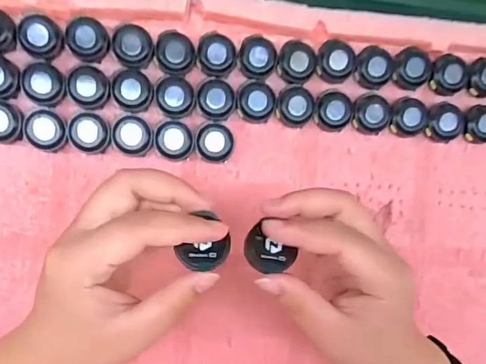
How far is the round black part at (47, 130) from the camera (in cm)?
30.9
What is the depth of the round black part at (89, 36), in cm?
30.4
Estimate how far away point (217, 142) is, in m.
0.32
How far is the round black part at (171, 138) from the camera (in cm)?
32.2
